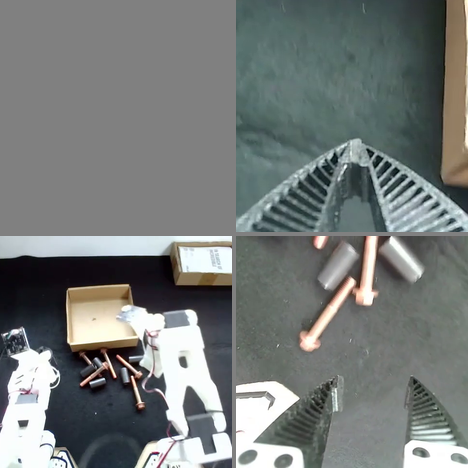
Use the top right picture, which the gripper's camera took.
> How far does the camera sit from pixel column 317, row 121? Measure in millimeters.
Approximately 200 millimeters.
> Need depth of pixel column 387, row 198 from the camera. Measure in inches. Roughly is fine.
4 inches.
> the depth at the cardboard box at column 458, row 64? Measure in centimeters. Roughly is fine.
That's 20 centimeters.
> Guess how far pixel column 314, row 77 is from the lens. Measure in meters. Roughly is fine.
Somewhere near 0.21 meters.
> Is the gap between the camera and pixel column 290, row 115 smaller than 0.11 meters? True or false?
false
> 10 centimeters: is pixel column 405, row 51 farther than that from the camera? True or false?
true
